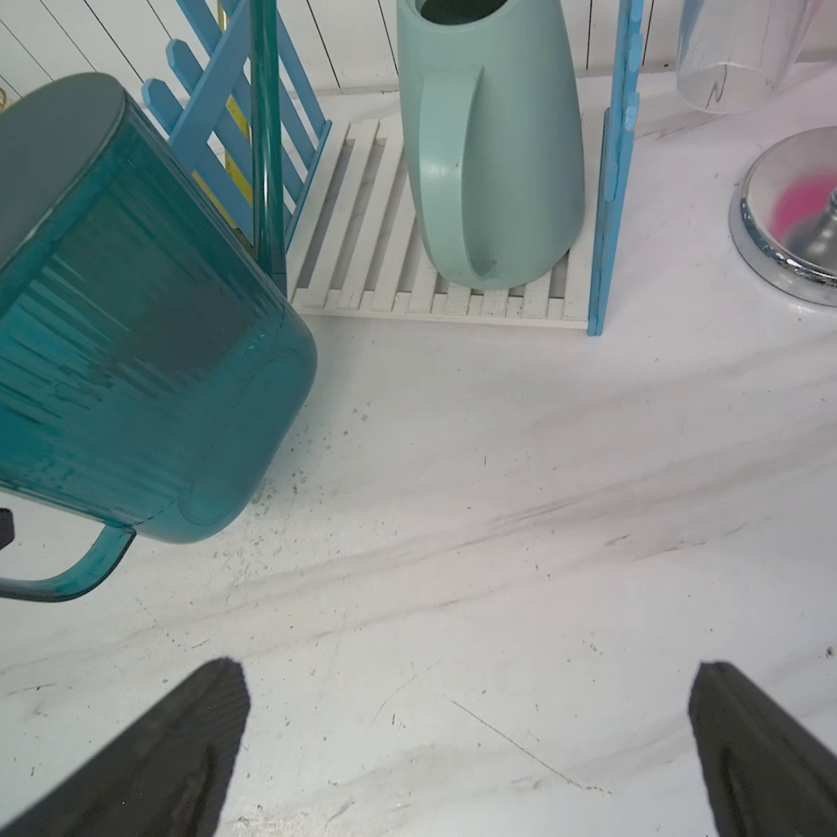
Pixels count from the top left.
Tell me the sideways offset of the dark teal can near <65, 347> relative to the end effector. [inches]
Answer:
Approximately 6.5 in left.
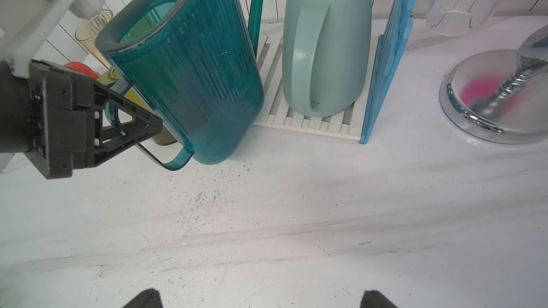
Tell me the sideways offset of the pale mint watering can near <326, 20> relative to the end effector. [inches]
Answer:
Approximately 2.6 in right.
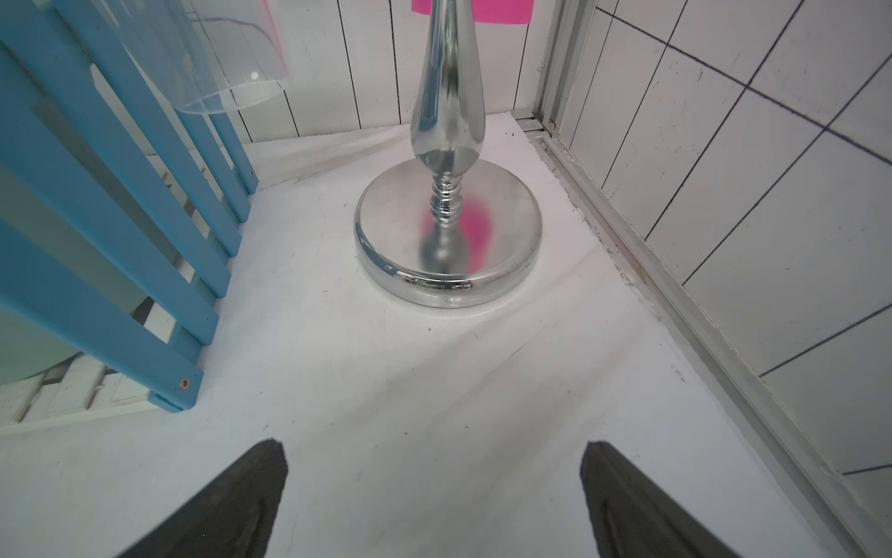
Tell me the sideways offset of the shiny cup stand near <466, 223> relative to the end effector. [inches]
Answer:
Approximately 0.8 in right.
